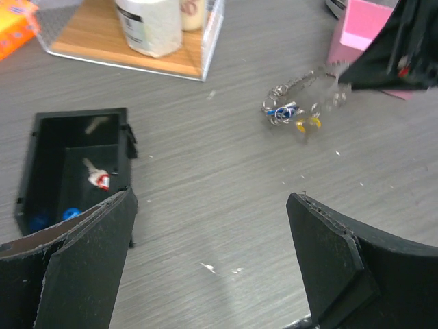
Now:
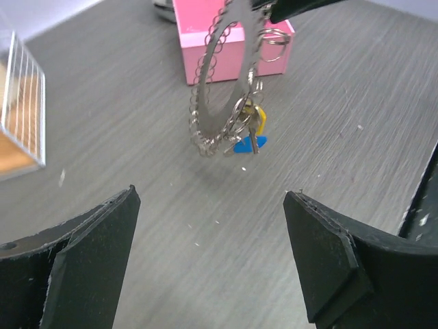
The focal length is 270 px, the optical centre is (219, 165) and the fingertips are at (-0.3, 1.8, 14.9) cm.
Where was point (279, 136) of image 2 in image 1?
[376, 144]
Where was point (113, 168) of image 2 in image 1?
[246, 106]
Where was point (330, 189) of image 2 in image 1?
[395, 200]
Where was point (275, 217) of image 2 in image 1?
[342, 196]
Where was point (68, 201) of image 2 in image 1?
[210, 112]
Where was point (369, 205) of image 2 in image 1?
[419, 226]
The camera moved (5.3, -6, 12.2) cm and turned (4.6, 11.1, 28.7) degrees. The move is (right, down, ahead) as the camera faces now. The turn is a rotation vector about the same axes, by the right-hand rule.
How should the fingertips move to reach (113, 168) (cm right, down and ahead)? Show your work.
In image 1: (246, 106)
Lens distortion: small
With the camera's turn undone = (246, 106) rotated by (-4.6, -11.1, -28.7) degrees = (169, 134)
Parallax in x = 169 − 113 = 56 px
Pixels from centre = 169 − 219 = -50 px
Depth = (focal length × move right − pixels from centre × move ahead) ÷ parallax = (270 × 5.3 − (-50) × 12.2) ÷ 56 = (1431 − (-610)) ÷ 56 = 2041 ÷ 56 = 36.4 cm
Right of the camera = (x − centre x) × depth ÷ focal length = (113 − 219) × 36.4 ÷ 270 = -14.3 cm
Down from the camera = (y − centre y) × depth ÷ focal length = (168 − 165) × 36.4 ÷ 270 = 0.4 cm
Offset = (right, down, depth) − fingertips = (-14.3, 0.4, 36.4) − (-0.3, 1.8, 14.9) = (-14.0, -1.4, 21.5) cm
Between the fingers? no
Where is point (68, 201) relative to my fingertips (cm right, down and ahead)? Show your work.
In image 1: (210, 112)
Lens distortion: small
With the camera's turn undone = (210, 112) rotated by (-4.6, -11.1, -28.7) degrees = (139, 156)
Parallax in x = 139 − 68 = 71 px
Pixels from centre = 139 − 219 = -80 px
Depth = (focal length × move right − pixels from centre × move ahead) ÷ parallax = (270 × 5.3 − (-80) × 12.2) ÷ 71 = (1431 − (-976)) ÷ 71 = 2407 ÷ 71 = 33.9 cm
Right of the camera ≈ -19.2 cm
Down from the camera ≈ 4.6 cm
Offset = (right, down, depth) − fingertips = (-19.2, 4.6, 33.9) − (-0.3, 1.8, 14.9) = (-18.9, 2.8, 19.0) cm
Between the fingers? no
